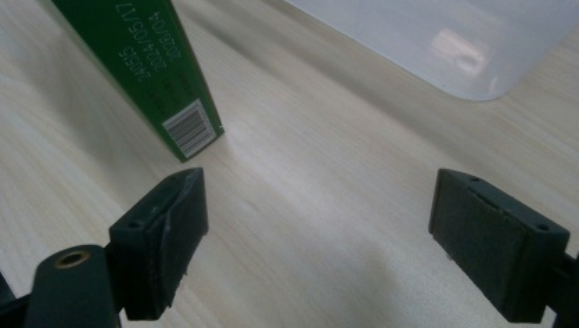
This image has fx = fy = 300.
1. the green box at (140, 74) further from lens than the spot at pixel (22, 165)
No.
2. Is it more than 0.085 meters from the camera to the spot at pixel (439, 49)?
Yes.
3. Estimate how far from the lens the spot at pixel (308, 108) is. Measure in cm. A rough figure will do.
16 centimeters from the camera.
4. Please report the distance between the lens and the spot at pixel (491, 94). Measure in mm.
165 millimeters, roughly.
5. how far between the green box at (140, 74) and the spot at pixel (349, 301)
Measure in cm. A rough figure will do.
12 centimeters or so.
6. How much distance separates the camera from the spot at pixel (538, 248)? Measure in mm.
Around 62 millimeters.
